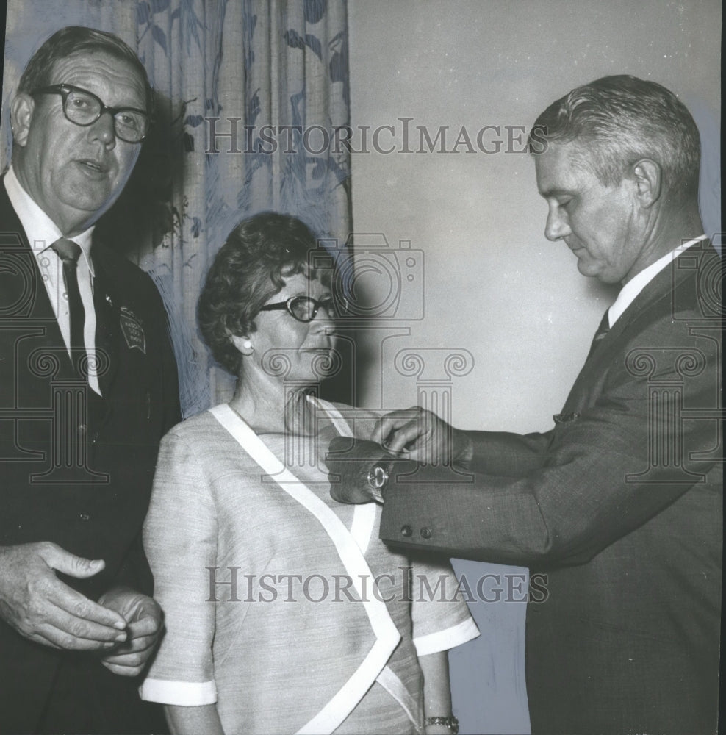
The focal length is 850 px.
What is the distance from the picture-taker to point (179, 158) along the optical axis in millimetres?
2486

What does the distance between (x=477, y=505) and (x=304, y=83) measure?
1.34 meters

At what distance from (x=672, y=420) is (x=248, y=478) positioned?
1175mm

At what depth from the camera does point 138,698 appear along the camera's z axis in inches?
88.7

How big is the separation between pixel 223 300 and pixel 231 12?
902 mm

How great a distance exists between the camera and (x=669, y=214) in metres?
2.41

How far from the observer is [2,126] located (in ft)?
8.02

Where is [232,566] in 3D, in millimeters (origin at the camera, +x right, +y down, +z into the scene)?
(-337, 513, 2201)

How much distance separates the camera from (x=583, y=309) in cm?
245

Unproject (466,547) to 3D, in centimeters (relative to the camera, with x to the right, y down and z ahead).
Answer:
(27, 47, 223)

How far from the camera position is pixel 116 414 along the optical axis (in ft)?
7.72

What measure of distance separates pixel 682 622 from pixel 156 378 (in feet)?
5.25

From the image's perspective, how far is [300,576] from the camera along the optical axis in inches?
88.5

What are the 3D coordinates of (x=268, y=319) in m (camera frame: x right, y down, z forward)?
(-0.26, -0.13, 2.32)

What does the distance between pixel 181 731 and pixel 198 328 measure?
3.50 ft

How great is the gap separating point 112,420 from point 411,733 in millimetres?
1162

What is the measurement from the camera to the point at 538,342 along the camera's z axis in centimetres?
246

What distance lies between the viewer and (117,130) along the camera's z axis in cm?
242
